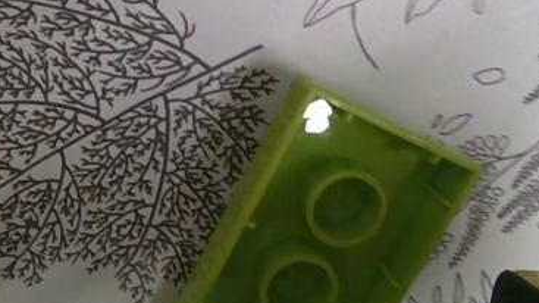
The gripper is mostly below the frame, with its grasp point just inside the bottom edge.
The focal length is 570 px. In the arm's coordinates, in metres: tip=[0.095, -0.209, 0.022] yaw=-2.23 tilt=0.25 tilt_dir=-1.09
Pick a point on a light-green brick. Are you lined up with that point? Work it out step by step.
Light-green brick: pixel (309, 283)
Going straight down, the gripper lands at: (233, 287)
Gap right in the image ≈ 0.013 m
Gap up in the image ≈ 0.001 m
Image right, in the arm's axes = (cos(yaw), sin(yaw)) = (cos(-2.23), sin(-2.23)) = (-0.612, -0.790)
Image up, in the arm's axes = (-sin(yaw), cos(yaw)) = (0.790, -0.612)
Move = gap right * image right + gap up * image up = 0.013 * (-0.612, -0.790) + 0.001 * (0.790, -0.612) = (-0.007, -0.011) m
New position = tip + move = (0.095, -0.209) + (-0.007, -0.011) = (0.088, -0.220) m
Distance to move = sqrt((-0.007)^2 + (-0.011)^2) = 0.013 m
Lined up (within 0.02 m)? 0.013 < 0.02, so yes
